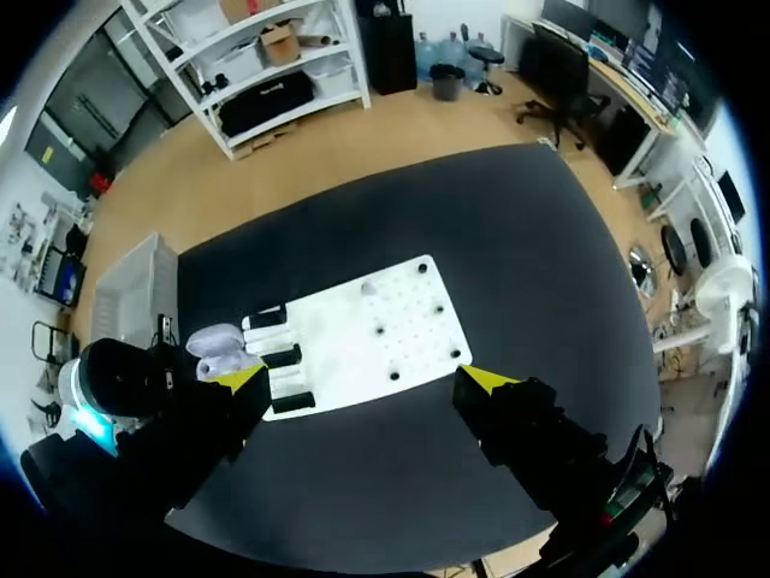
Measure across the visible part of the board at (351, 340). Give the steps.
Actual size ≈ 16.0 cm
Opposite edges: (333, 287), (372, 400)
Size in pixels = √((372 - 333)² + (400 - 287)²) = 120 px
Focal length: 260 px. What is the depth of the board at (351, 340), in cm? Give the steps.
Depth = focal length × actual size / size in pixels = 260 × 16.0 / 120 = 34.7 cm
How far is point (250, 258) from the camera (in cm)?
40.0
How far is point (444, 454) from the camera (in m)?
0.26
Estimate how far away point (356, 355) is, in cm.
31.7
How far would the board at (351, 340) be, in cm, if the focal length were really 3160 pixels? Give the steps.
Depth = focal length × actual size / size in pixels = 3160 × 16.0 / 120 = 421.3 cm
